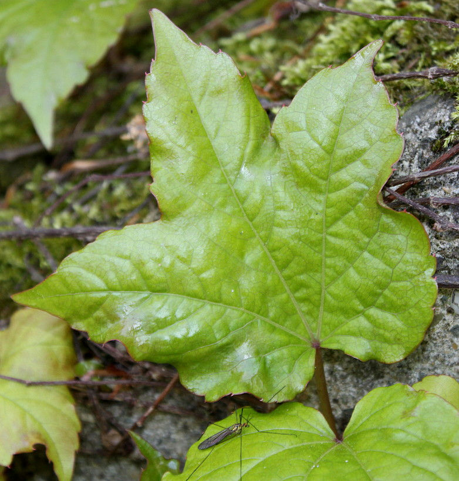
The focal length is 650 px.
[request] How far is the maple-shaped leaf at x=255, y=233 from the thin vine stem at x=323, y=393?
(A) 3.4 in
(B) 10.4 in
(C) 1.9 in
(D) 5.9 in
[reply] C
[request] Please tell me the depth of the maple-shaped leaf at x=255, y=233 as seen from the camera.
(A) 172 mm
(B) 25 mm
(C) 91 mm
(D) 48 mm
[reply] A
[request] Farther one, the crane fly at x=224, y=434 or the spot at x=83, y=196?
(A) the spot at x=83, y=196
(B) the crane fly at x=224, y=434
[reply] A
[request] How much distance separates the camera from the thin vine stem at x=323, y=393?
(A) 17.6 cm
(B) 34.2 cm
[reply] A
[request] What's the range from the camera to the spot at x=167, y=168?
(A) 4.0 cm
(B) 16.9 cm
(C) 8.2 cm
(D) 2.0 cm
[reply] B
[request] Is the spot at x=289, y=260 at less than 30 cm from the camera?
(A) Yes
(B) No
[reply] A
